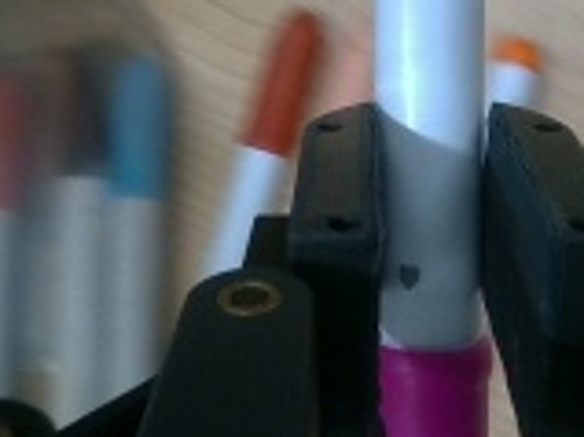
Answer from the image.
Could you estimate how far the spot at (126, 339) is from the camera? I need it in cm. Reply in plain English.
Around 25.1 cm.

How far from the camera would you say the spot at (431, 218) is? I need it in cm. Reply in plain English.
Estimated at 10.0 cm.

Depth to the spot at (67, 42), please. I need it in cm. Reply in plain English.
Roughly 28.8 cm.

How far is the spot at (571, 277) from where the picture was taken? I need it in cm. Reply in plain English.
Somewhere near 7.5 cm.

The spot at (310, 262) and the spot at (405, 262): which one is nearer to the camera? Reply in plain English.
The spot at (310, 262) is nearer.

How far back from the lens is the spot at (211, 112)? I need it in cm. Reply in plain English.
Estimated at 26.9 cm.

